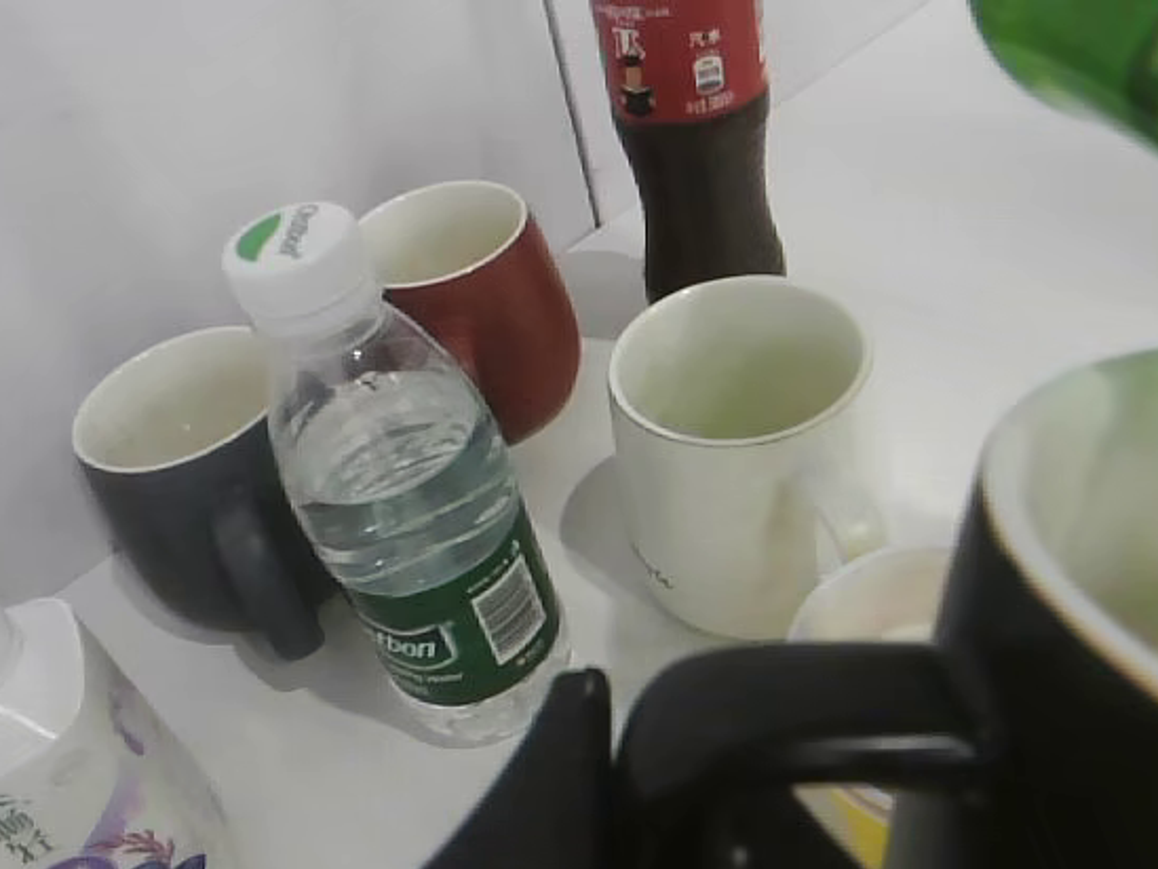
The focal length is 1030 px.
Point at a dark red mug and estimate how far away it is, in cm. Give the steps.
Pixel: (475, 275)
Edge pixels: (414, 190), (564, 405)
Size in the image = √((564 - 414)² + (405 - 190)²) = 262 px
True size ≈ 10.7 cm
Distance = focal length · true size / size in the image = 1030 · 10.7 / 262 = 42.1 cm
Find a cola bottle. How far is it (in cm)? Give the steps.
Pixel: (697, 127)
Edge pixels: (624, 151), (767, 124)
Size in the image = √((767 - 624)² + (151 - 124)²) = 146 px
True size ≈ 5.4 cm
Distance = focal length · true size / size in the image = 1030 · 5.4 / 146 = 38.1 cm
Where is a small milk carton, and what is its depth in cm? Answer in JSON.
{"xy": [53, 802], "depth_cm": 25.1}
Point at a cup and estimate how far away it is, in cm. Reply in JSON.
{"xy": [1118, 697], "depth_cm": 7.3}
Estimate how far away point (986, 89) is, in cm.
57.3
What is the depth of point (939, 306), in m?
0.446
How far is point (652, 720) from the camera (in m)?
0.092
